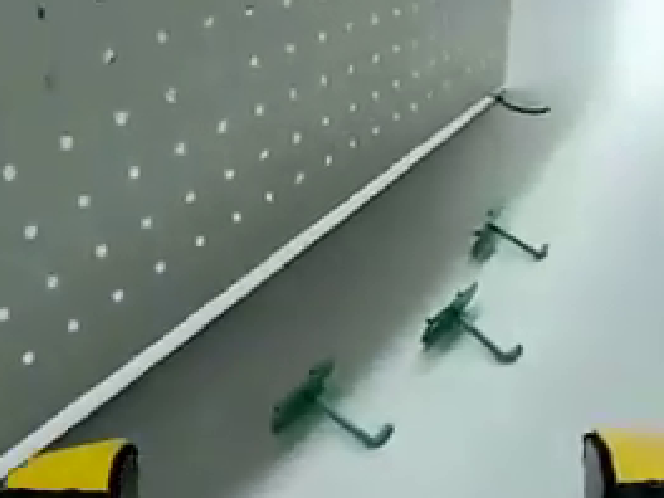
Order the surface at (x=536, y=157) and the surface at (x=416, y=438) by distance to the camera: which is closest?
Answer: The surface at (x=416, y=438)
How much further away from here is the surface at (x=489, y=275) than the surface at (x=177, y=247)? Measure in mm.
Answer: Approximately 56 mm
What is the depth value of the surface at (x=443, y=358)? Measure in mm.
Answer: Approximately 260 mm
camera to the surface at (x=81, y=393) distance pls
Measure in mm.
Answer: Approximately 231 mm
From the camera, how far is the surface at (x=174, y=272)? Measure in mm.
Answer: Approximately 256 mm
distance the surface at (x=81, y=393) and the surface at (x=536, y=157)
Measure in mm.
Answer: Approximately 376 mm
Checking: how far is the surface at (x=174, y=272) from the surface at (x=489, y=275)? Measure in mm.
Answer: Approximately 178 mm
